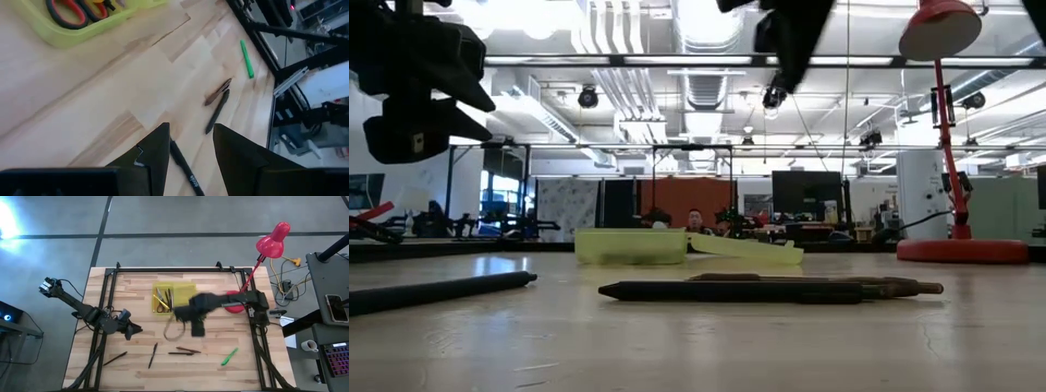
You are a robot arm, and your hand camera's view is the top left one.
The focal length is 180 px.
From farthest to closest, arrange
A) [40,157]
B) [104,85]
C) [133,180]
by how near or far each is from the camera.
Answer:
[104,85] > [40,157] > [133,180]

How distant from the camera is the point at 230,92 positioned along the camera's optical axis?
415mm

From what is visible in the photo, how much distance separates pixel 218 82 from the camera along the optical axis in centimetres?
39.3

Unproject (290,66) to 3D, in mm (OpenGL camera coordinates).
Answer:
(407, 121, -623)

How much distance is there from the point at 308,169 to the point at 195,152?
0.251 m

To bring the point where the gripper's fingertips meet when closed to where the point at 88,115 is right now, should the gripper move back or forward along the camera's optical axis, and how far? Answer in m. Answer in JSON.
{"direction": "forward", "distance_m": 0.084}

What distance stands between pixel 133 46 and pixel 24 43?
0.420 feet

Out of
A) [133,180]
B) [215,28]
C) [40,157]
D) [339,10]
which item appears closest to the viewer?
[133,180]

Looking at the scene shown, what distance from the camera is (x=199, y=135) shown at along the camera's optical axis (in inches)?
11.78

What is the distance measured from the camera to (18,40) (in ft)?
0.558

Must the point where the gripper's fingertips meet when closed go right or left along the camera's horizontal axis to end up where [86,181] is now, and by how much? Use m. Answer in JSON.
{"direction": "left", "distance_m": 0.028}

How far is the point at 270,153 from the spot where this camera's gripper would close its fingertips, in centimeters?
4.9

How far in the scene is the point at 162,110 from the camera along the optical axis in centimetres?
26.5

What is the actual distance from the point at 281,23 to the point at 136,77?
0.825m

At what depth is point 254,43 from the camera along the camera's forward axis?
0.628 meters

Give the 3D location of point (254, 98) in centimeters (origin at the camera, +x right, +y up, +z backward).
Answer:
(21.9, 0.5, -49.1)

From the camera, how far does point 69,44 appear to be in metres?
0.197

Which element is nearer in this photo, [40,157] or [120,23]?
[40,157]

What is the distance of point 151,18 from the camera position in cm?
31.0

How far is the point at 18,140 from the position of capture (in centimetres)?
15.0

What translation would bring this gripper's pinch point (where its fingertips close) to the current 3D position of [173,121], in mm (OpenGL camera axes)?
(-14, -13, -162)

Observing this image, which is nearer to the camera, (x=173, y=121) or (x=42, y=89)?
(x=42, y=89)

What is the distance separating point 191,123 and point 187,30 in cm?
20.6

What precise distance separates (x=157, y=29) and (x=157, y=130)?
262 mm

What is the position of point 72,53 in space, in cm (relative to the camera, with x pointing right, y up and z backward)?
(-12.0, 5.4, -20.2)

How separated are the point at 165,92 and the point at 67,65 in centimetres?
13.7

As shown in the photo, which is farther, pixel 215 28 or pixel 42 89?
pixel 215 28
